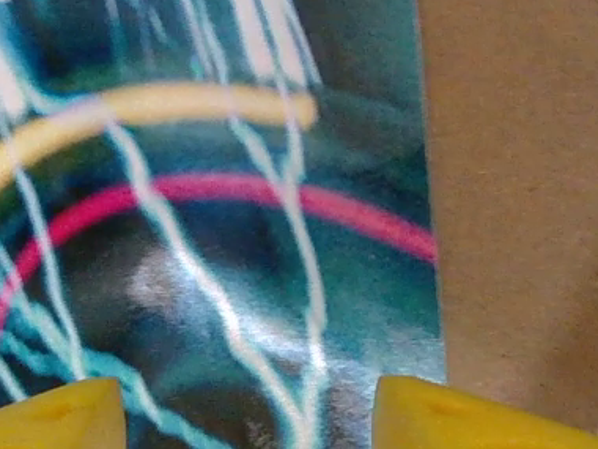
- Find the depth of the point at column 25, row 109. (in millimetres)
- Somewhere near 125 millimetres.
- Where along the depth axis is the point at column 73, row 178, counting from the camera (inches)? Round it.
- It's about 5 inches away.
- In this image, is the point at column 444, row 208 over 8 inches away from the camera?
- Nope.
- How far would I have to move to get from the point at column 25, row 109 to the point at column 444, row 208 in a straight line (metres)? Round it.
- Straight line: 0.09 metres.
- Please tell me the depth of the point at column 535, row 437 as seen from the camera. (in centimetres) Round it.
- Around 8 centimetres.
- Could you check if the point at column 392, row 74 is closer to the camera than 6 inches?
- Yep.
